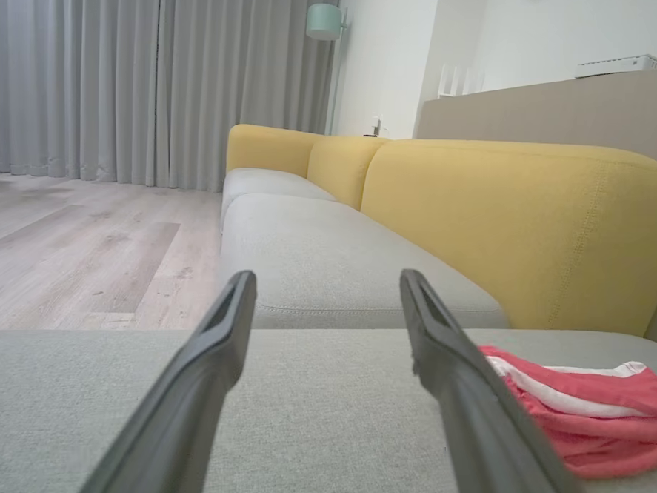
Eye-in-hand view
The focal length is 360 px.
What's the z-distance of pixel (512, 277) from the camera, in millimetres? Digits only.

783

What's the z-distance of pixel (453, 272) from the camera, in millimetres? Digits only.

857

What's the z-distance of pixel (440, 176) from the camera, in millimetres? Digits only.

1108

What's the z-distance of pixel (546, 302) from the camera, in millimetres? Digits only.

712

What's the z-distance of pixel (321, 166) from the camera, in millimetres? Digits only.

2417

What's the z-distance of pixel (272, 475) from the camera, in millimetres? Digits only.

233

